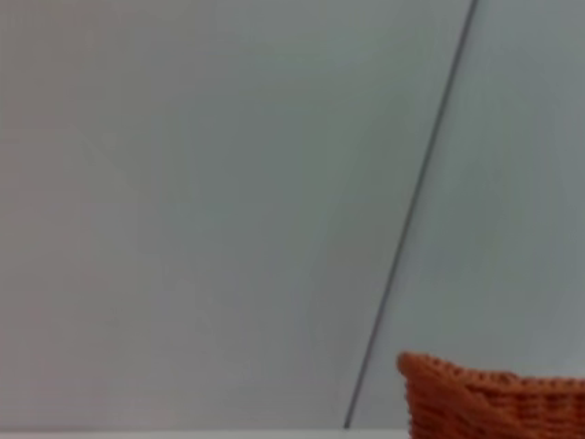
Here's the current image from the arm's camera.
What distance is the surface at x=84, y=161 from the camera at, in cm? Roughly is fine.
43

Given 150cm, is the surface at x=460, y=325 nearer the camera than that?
yes

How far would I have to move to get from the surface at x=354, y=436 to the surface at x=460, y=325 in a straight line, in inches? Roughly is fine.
4

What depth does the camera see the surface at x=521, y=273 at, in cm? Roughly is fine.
63

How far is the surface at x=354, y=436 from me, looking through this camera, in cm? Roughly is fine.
59

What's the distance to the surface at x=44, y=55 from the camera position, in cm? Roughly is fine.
40

